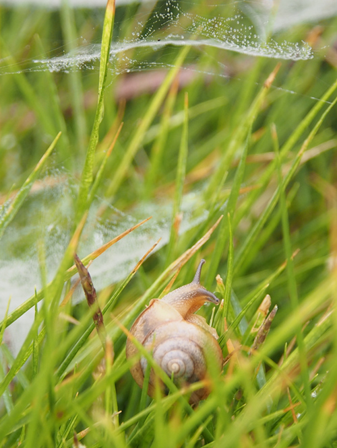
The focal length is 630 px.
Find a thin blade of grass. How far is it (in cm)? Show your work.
Position in the image: (179, 183)
Edge pixels: (167, 264), (186, 93)
Size in the image = √((186 − 167)² + (264 − 93)²) = 172 px
True size ≈ 3.7 cm
Distance = focal length × true size ÷ size in the image = 630 × 3.7 ÷ 172 = 13.6 cm
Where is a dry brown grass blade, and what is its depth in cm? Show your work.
Position in the image: (92, 299)
Edge pixels: (75, 253), (104, 349)
Size in the image = √((104 − 75)² + (349 − 253)²) = 100 px
True size ≈ 1.5 cm
Distance = focal length × true size ÷ size in the image = 630 × 1.5 ÷ 100 = 9.4 cm
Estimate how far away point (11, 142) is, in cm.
17.9
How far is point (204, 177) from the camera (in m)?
0.18
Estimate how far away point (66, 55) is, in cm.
13.1
